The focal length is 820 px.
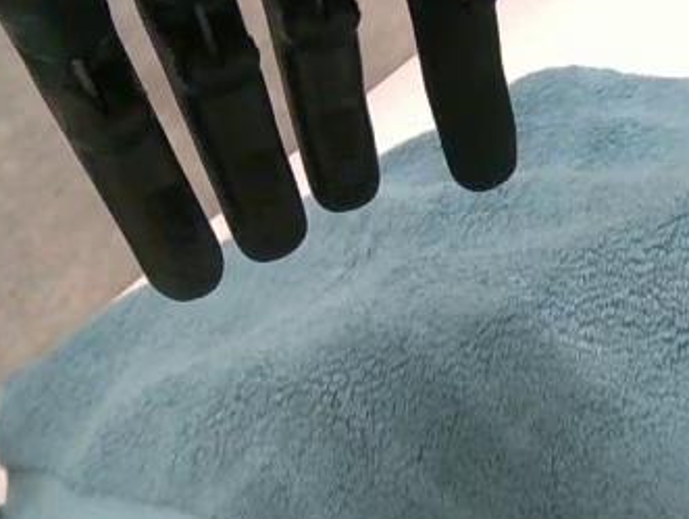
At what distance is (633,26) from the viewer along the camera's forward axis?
19.33 inches

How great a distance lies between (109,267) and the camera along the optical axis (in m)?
0.68

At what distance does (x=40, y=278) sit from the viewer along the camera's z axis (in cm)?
65.1

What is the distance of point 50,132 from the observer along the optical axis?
651 mm

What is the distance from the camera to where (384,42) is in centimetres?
78.4

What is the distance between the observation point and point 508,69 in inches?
22.23

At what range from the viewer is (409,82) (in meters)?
0.71

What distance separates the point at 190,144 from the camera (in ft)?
2.30
